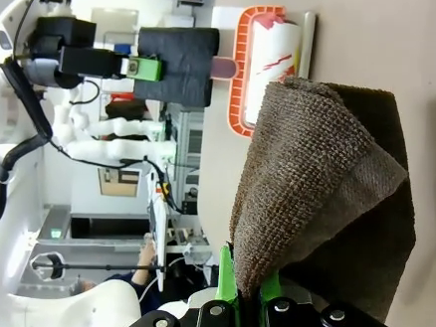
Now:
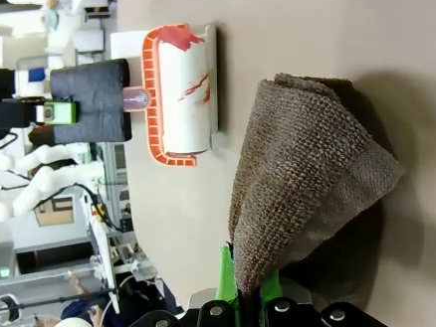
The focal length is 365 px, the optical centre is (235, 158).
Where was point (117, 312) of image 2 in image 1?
[160, 290]
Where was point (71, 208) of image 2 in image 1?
[136, 182]
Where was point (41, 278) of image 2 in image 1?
[91, 245]
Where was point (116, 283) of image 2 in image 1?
[166, 262]
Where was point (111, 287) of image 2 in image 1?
[160, 265]
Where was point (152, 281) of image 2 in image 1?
[201, 267]
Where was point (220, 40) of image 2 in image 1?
[317, 27]
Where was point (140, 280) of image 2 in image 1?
[190, 264]
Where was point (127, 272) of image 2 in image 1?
[179, 254]
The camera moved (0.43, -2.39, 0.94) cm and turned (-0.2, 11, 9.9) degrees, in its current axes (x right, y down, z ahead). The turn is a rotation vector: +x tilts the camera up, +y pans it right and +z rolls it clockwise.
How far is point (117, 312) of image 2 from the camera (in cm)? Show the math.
In image 1: (160, 290)
Lens distortion: too large to triangulate
Depth by eye ~ 213.6 cm
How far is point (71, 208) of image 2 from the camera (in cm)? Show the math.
In image 1: (136, 182)
Lens distortion: too large to triangulate
Depth by eye ~ 277.1 cm
